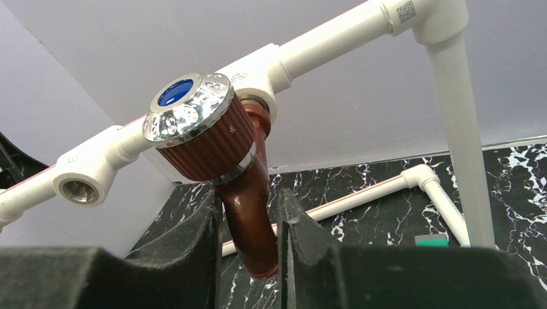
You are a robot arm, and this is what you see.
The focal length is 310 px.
Give me the depth of pixel (x=543, y=111).
The camera is 500 mm from pixel (x=543, y=111).
need distance pixel (x=543, y=111) to pixel (x=76, y=121)
About 989 mm.
Let me check the distance from pixel (x=116, y=30) to pixel (x=150, y=198).
Looks like 503 mm.
Is pixel (x=478, y=193) or pixel (x=76, y=121) the nearer one?
Pixel (x=478, y=193) is nearer the lens.
Say which is more distant from the camera: pixel (x=116, y=30) or pixel (x=524, y=71).
My answer is pixel (x=116, y=30).
